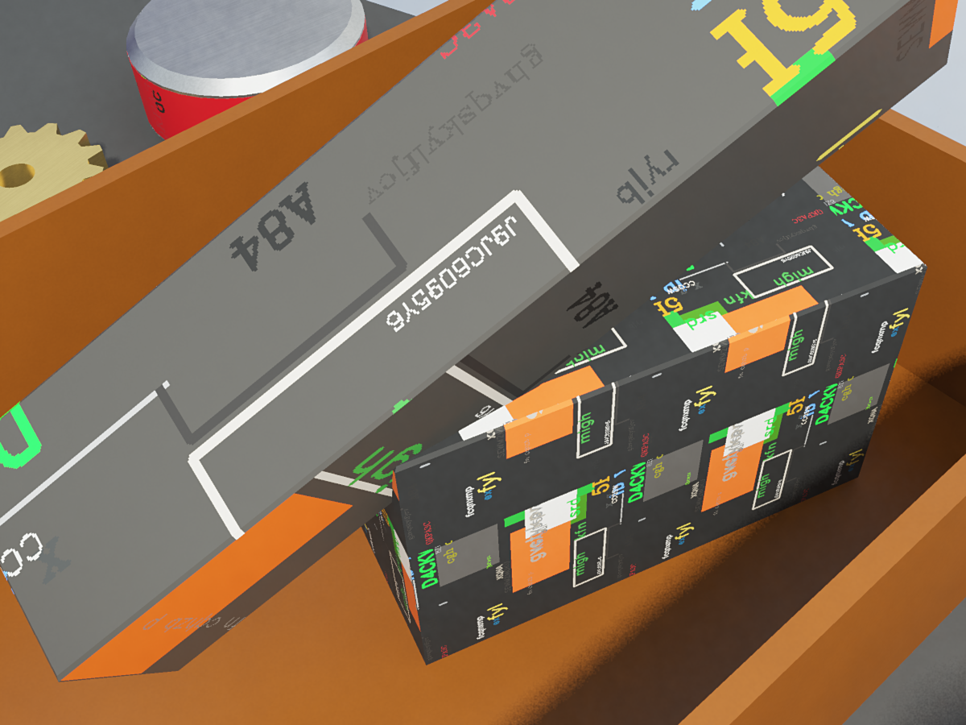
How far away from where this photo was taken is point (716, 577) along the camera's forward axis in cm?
28.6

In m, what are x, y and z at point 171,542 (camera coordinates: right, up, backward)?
(-0.054, -0.031, -0.201)

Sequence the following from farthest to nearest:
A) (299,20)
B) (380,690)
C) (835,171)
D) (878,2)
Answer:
(299,20), (835,171), (380,690), (878,2)

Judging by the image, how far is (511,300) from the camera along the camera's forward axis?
19.1 centimetres

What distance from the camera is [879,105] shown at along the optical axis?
0.21 meters

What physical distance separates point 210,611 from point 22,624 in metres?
0.09

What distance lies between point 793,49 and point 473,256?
0.201 ft

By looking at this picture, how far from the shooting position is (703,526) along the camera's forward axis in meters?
0.28

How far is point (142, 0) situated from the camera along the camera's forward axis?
48.9 cm

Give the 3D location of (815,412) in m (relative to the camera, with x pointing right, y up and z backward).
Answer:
(0.077, -0.012, -0.270)

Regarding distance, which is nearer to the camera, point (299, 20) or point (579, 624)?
point (579, 624)

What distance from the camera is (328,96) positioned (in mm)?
318

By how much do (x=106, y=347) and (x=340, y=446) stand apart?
5.2 cm

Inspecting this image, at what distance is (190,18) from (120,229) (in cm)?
14.6

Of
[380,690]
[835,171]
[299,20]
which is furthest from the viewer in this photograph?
[299,20]

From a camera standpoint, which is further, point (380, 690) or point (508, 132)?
point (380, 690)

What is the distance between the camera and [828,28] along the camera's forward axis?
184 millimetres

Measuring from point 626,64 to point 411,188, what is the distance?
42mm

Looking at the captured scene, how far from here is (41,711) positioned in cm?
26.9

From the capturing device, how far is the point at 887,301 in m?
0.25

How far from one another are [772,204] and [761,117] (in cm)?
8.0

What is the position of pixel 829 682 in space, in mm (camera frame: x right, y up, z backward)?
(67, -62, -223)
